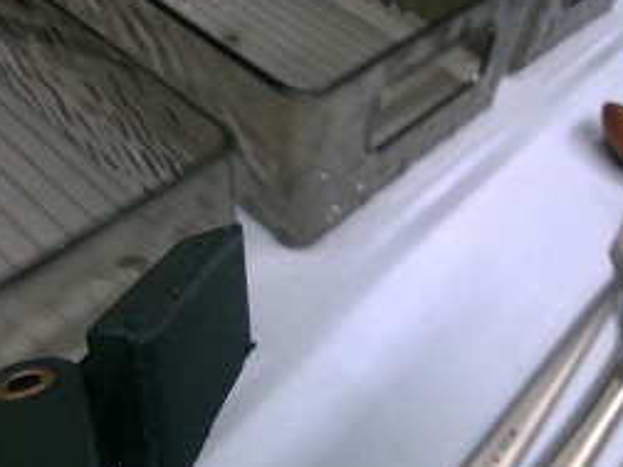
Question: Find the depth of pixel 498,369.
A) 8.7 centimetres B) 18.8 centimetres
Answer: B

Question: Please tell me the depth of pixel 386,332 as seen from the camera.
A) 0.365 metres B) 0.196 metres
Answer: B

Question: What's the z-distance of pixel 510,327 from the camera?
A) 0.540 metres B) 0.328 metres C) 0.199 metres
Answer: C

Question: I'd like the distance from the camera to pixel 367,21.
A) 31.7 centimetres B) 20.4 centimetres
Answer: A

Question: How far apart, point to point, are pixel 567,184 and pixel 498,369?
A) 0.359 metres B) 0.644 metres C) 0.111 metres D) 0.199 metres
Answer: C

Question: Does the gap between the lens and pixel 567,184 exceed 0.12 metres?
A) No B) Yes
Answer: B

